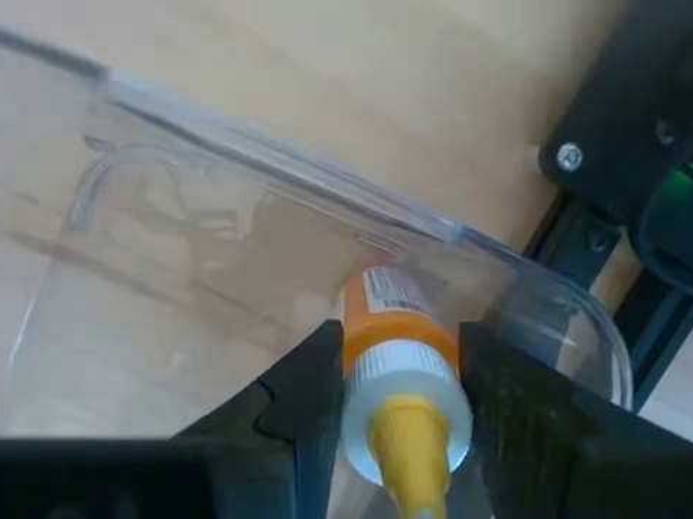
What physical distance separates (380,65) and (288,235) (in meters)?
0.08

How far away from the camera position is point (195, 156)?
0.18m

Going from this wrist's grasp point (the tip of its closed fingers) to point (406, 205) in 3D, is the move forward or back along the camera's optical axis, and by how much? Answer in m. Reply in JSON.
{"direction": "forward", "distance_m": 0.082}

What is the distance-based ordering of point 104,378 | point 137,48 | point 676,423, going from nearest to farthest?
1. point 137,48
2. point 104,378
3. point 676,423

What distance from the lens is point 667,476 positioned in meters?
0.04

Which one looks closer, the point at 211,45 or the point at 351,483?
the point at 211,45

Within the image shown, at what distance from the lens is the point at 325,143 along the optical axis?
0.18 meters

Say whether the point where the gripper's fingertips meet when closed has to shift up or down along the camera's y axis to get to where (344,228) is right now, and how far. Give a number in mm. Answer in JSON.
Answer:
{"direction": "up", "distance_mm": 31}

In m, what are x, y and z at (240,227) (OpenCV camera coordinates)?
(-0.042, -0.013, 0.187)

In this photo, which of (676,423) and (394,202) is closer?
(394,202)

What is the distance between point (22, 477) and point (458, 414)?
70 mm

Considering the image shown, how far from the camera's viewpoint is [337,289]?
19.5 centimetres

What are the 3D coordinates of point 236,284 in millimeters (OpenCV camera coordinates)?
(-44, 10, 191)

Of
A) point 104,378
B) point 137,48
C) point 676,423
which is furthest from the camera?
point 676,423

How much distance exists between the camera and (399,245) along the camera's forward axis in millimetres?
193

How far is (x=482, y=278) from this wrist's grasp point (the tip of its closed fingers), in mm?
96

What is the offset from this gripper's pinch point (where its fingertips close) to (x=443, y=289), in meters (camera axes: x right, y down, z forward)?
(0.027, -0.006, 0.087)

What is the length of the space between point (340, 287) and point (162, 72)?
0.348 feet

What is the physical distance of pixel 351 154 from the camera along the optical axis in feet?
0.61

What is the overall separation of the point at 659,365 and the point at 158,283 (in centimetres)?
20.6

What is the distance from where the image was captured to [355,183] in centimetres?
18.8

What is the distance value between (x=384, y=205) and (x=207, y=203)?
7.0 cm

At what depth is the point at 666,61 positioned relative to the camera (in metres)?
0.16

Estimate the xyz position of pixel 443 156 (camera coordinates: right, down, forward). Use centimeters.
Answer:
(4.0, -4.2, 19.0)

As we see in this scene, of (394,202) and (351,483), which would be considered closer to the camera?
(394,202)

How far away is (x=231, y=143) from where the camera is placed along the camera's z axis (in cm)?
18.1

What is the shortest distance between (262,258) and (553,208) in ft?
0.40
